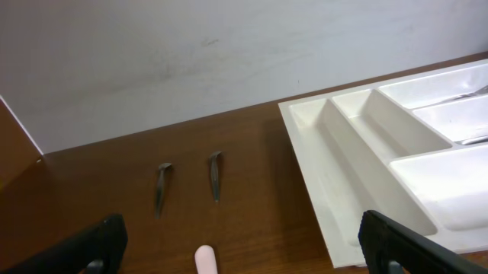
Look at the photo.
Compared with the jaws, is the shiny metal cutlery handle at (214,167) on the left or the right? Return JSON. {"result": "left"}
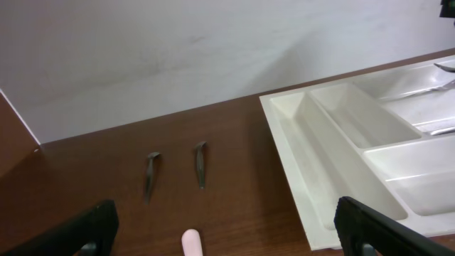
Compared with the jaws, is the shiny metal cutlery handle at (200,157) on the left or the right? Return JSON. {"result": "left"}
